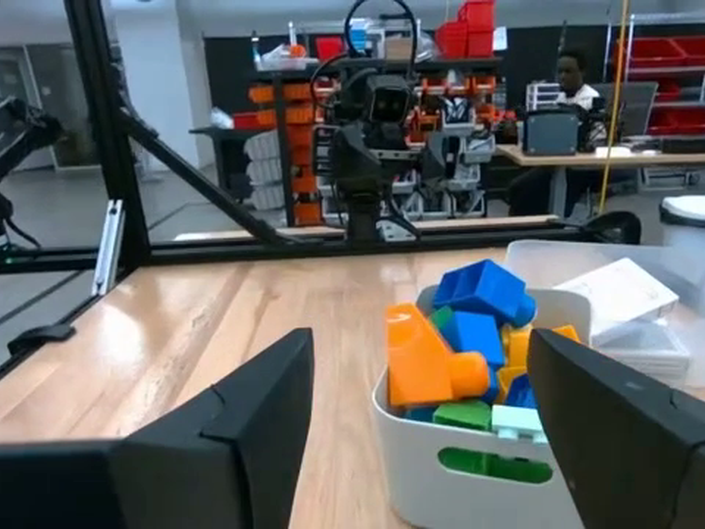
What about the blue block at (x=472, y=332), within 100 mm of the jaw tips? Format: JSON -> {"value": false}
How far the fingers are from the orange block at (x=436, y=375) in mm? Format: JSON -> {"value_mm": 175}
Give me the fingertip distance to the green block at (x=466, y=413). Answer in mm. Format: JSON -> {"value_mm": 166}
